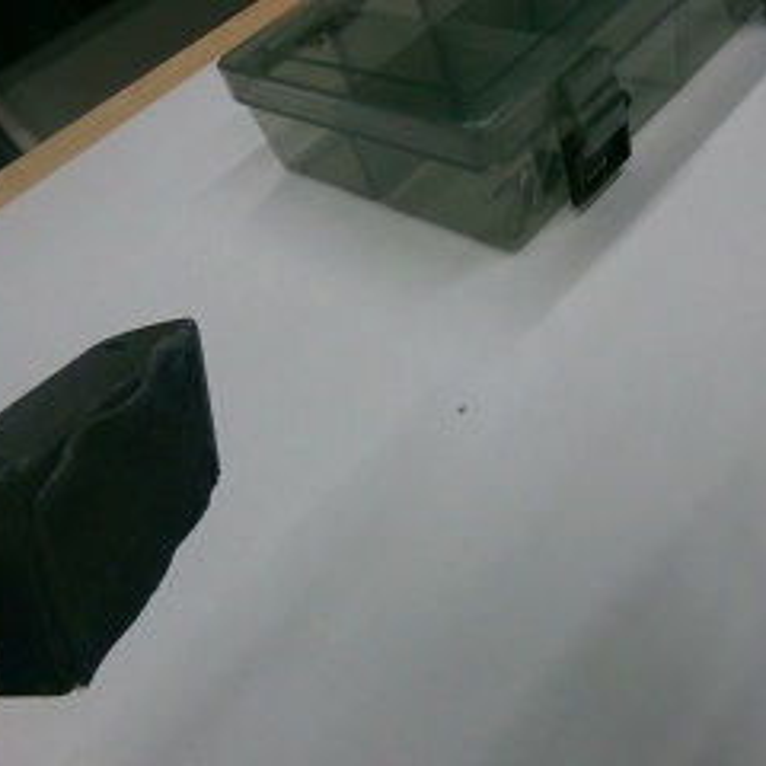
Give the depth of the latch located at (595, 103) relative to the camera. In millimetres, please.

Approximately 198 mm.

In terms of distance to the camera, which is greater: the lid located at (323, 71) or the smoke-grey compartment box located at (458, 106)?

That's the lid.

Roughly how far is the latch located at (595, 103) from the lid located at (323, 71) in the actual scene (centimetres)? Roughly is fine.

Best guess: 10 cm.

